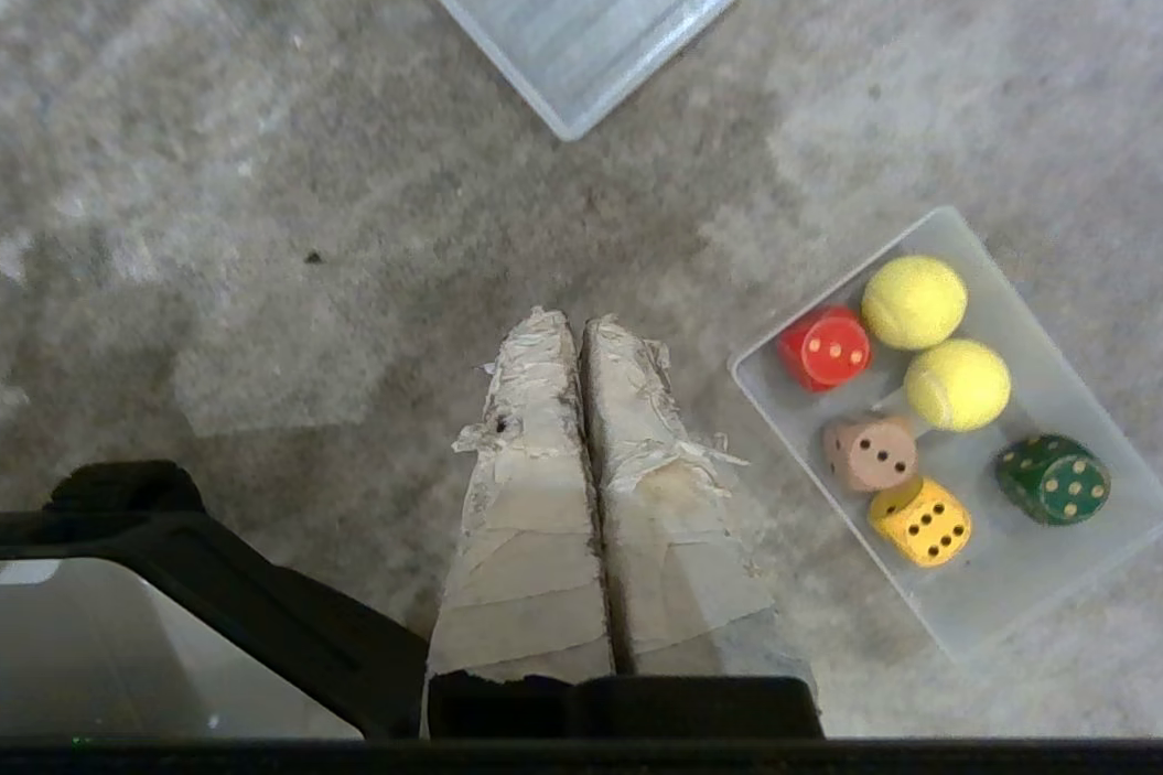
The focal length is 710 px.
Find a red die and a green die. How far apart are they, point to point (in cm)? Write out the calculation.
Red die: pixel (826, 347), depth ≈ 48.5 cm
Green die: pixel (1052, 480), depth ≈ 48.4 cm
Difference across the image ≈ 18.1 cm
Depth difference = 48.5 - 48.4 = 0.1 cm
Total distance = sqrt(difference across the image^2 + depth difference^2) = sqrt(18.1^2 + 0.1^2) = 18.1 cm
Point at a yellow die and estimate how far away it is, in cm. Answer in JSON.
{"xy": [921, 521], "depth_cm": 49.6}
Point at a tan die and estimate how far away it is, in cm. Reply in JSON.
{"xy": [870, 452], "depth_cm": 49.1}
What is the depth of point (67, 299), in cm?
57.6
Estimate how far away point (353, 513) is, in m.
0.579
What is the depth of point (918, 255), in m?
0.515
